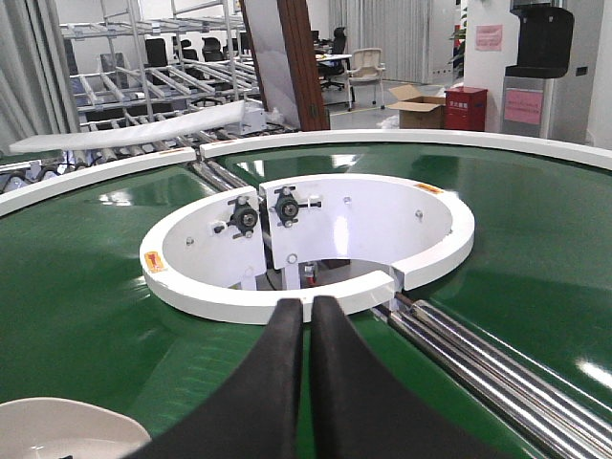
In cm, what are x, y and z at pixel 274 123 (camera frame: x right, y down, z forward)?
(-15.4, -43.6, 225.9)

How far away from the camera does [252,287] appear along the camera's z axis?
3.963 ft

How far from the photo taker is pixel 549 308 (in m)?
0.68

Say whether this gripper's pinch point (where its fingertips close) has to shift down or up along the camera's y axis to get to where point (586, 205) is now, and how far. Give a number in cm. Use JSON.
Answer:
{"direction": "up", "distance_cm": 5.1}

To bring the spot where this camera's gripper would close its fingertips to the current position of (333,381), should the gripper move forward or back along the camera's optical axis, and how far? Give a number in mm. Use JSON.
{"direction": "back", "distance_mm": 37}

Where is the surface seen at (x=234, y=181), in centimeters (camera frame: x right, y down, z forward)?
(-20.8, -9.7, 136.1)

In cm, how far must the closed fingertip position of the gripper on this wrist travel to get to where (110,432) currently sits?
42.9

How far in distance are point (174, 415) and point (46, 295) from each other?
0.41 meters

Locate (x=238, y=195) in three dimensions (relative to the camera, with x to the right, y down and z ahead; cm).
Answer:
(-16.2, -4.6, 111.5)

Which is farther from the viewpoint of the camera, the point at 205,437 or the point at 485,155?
the point at 485,155

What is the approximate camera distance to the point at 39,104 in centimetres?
249.2

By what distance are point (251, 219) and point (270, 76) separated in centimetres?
136.5

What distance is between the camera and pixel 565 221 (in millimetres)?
948

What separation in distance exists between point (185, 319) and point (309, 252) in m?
0.57

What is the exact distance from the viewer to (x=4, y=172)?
173.4cm

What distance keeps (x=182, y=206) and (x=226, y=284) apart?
231 mm

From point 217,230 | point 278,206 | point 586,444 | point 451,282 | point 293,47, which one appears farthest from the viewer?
point 293,47

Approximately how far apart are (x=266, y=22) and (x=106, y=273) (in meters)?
1.57

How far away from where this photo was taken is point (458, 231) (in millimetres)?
833

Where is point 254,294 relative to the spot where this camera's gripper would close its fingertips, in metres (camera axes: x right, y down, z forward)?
(-0.076, 0.085, 0.564)

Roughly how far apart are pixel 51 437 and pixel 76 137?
1865 millimetres

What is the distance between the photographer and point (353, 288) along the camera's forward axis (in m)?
0.68

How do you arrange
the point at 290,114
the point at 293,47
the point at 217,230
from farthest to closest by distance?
the point at 290,114 → the point at 293,47 → the point at 217,230

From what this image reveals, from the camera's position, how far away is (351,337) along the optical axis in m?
0.10

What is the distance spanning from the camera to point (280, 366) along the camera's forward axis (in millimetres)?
90

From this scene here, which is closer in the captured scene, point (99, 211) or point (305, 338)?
point (305, 338)
